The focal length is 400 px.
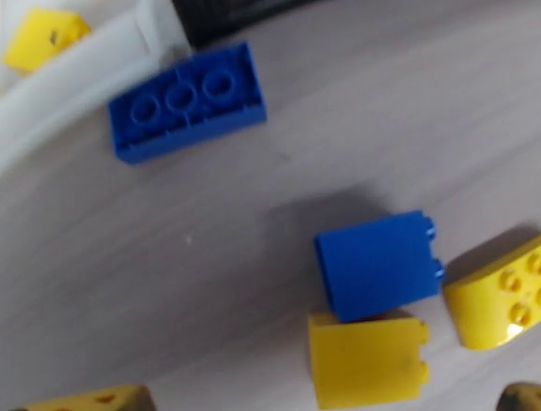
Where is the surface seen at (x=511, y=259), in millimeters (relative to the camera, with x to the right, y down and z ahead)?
(104, 23, 147)

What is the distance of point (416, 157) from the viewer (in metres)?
0.17

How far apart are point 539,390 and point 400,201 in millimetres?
106

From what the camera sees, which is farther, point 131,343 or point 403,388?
point 131,343

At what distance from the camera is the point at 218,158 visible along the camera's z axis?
170mm

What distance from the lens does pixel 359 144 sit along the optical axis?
0.17 metres

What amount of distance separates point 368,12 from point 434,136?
0.07 metres

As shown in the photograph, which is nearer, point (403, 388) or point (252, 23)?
point (403, 388)

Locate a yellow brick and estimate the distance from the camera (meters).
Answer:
(364, 361), 0.127 meters

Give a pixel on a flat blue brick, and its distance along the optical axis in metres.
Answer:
[189, 114], 0.155 metres

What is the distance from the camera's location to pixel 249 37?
17.7 centimetres

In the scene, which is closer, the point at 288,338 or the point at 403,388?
the point at 403,388

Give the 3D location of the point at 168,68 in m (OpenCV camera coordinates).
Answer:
(-0.043, -0.057, 0.151)

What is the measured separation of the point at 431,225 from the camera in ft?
0.45

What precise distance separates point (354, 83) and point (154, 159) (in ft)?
0.32

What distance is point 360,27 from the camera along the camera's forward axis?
17.6cm

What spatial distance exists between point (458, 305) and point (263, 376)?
0.09m

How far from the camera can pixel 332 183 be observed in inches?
6.56

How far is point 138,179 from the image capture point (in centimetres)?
17.0
